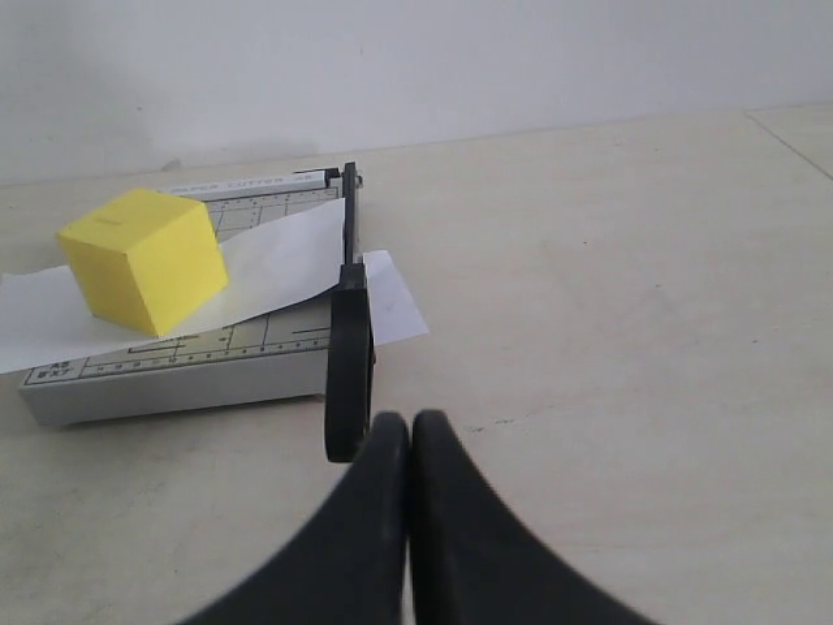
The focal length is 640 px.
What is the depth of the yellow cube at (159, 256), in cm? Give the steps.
Real span ≈ 8.7 cm
Opposite edges: (83, 294), (212, 230)
Apparent span = √((212 − 83)² + (294 − 230)²) = 144 px
Depth = focal length × real span / apparent span = 640 × 8.7 / 144 = 38.7 cm
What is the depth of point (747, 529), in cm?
29.5
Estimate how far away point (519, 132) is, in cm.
67.5
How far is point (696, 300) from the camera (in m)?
0.43
